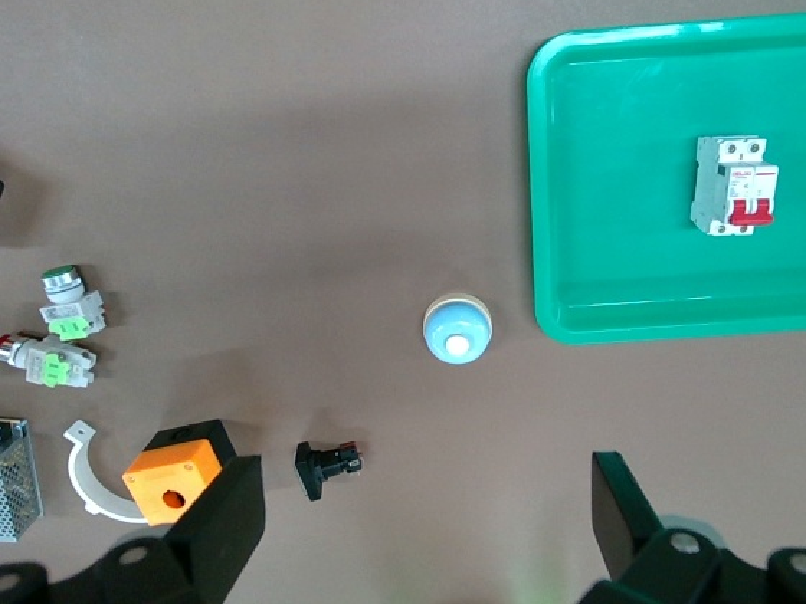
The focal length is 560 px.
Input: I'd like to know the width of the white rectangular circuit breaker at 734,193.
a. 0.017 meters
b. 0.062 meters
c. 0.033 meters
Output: b
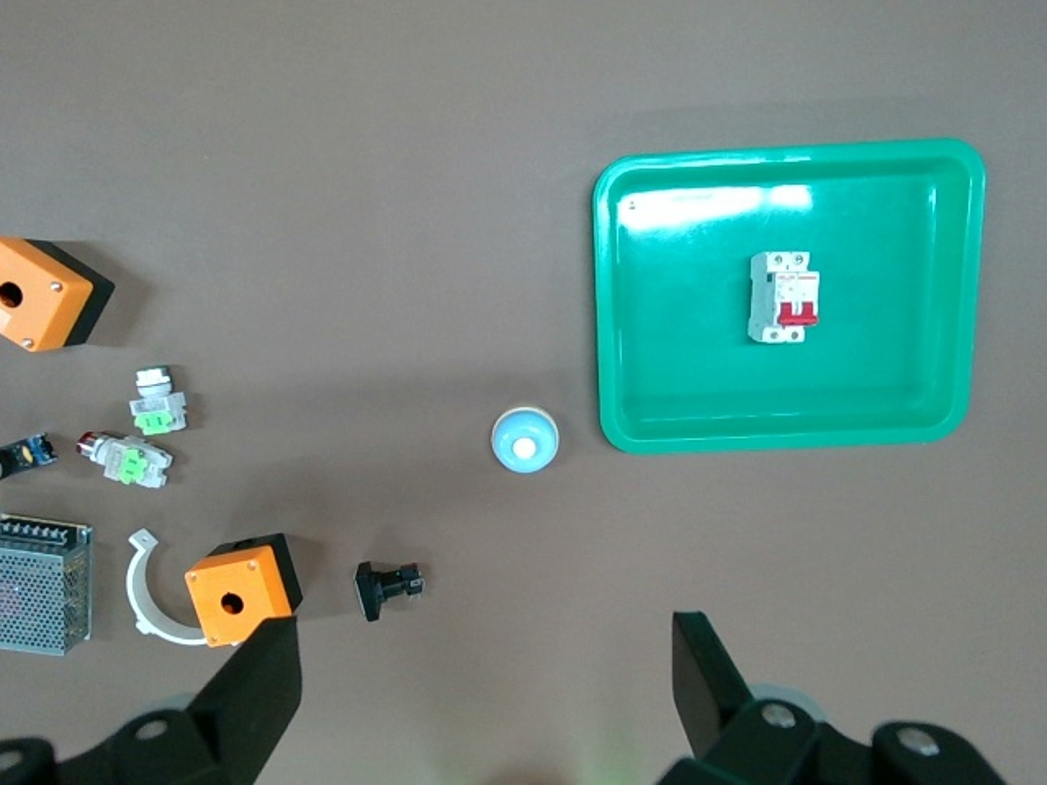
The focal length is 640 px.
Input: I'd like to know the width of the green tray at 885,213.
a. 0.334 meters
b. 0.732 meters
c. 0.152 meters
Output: a
